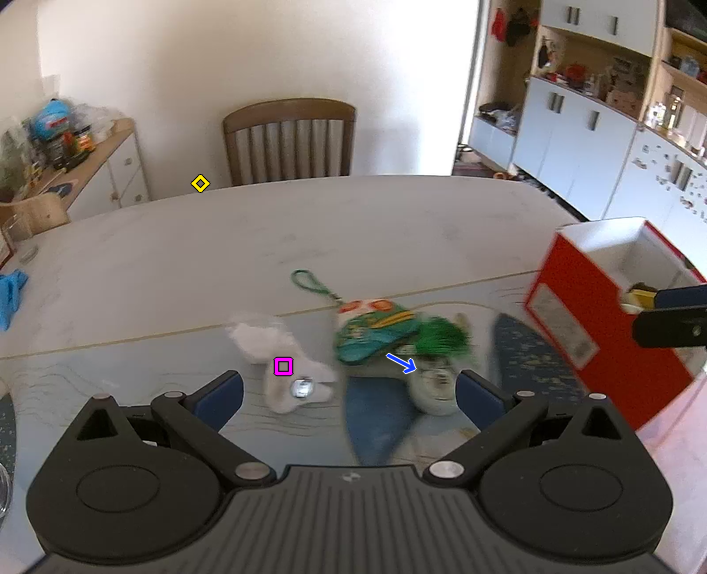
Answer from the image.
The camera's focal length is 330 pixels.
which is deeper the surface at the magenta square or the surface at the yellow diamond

surface at the yellow diamond

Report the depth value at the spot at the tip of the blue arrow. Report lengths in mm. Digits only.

274

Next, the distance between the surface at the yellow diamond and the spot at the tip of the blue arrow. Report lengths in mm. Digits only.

1128

